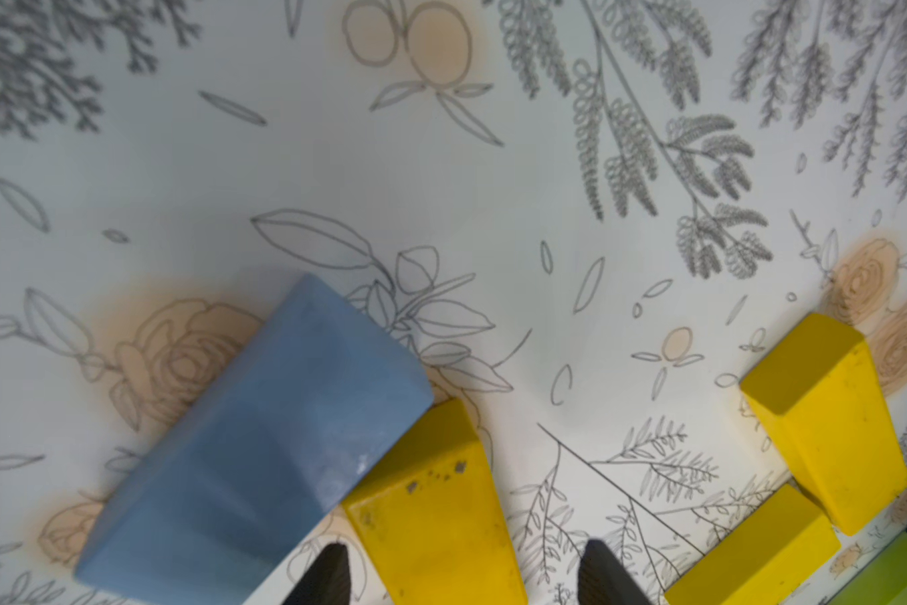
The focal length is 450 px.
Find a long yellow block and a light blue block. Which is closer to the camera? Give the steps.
Long yellow block: at (782, 542), depth: about 15.5 cm
Light blue block: at (324, 391), depth: about 7.5 cm
Comparison: 7.5 < 15.5
Closer: light blue block
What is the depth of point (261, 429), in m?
0.074
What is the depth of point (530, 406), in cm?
11.1
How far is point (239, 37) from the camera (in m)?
0.065
